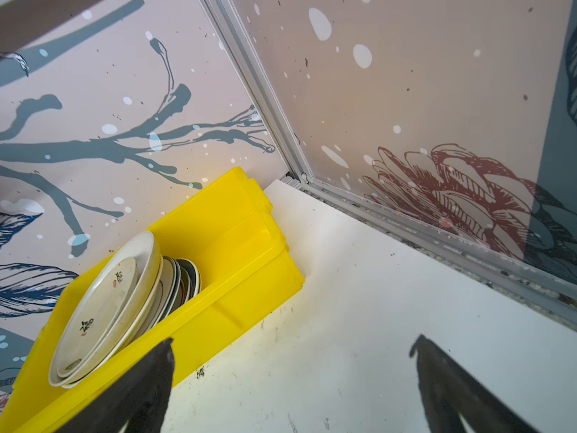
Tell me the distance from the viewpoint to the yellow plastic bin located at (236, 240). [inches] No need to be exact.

18 in.

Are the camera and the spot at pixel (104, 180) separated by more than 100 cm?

Nope.

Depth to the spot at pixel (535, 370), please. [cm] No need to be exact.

18 cm.

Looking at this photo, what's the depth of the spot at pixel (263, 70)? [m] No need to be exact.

0.44 m.

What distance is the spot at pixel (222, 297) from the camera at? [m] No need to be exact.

0.27 m.

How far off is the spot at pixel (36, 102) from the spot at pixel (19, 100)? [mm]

16 mm.

